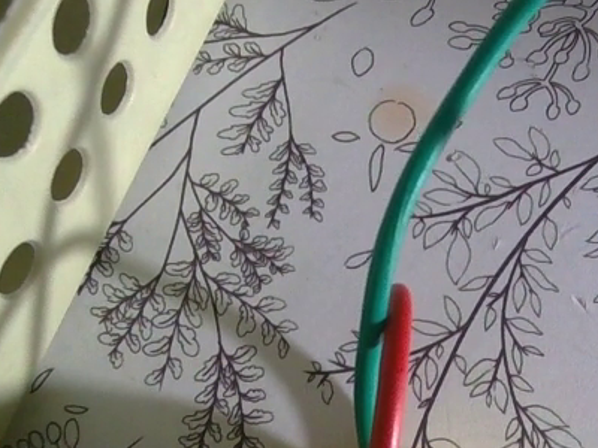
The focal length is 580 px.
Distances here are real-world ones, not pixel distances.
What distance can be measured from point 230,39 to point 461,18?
4.6 cm

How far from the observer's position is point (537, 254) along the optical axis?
0.334ft

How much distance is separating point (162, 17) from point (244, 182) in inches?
1.19

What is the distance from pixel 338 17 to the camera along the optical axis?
0.120 metres

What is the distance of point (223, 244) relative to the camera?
107mm

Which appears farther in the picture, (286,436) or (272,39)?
(272,39)

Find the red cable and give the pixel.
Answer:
[392, 392]

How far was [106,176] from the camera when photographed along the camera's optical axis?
0.328 feet

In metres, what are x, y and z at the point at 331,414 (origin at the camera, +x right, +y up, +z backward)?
(0.005, -0.032, -0.096)

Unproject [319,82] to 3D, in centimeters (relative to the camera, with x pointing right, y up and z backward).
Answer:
(0.4, 2.7, -11.5)

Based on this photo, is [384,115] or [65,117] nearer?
[65,117]

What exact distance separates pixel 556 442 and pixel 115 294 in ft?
0.265

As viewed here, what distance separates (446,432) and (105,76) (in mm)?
76

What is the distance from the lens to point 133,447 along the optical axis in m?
0.098

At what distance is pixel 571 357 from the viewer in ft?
0.315

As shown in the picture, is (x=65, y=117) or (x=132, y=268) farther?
(x=132, y=268)

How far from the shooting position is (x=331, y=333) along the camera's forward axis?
101 mm

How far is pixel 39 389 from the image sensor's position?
10.2cm
